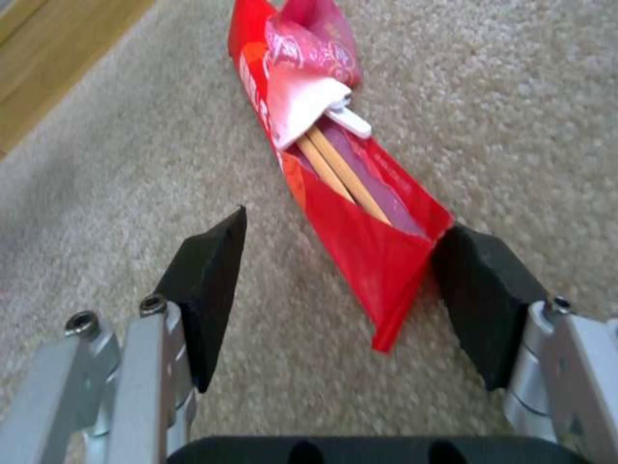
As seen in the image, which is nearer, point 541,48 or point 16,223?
point 541,48

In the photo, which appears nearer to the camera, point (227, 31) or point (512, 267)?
point (512, 267)

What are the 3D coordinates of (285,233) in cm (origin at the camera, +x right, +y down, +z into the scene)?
(-1.2, 0.0, 16.0)

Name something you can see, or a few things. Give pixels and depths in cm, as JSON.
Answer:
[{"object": "red wrapper", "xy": [360, 251], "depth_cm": 12.6}]

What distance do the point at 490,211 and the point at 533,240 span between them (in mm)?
16

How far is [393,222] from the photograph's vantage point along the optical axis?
0.431 ft

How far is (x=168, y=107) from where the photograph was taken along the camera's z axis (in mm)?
287

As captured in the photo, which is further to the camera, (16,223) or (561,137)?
(16,223)

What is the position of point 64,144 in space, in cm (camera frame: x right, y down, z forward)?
(-28.6, -7.8, 36.3)

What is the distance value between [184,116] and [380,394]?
235 mm

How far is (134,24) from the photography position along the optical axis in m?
0.475

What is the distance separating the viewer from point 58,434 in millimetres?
59

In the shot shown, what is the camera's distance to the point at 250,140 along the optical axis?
0.686ft

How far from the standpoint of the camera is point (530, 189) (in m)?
0.115

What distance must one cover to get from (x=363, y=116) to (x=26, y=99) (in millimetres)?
528

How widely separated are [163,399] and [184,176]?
7.19 inches

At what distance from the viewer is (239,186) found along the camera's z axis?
0.193m

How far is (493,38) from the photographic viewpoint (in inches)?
6.04
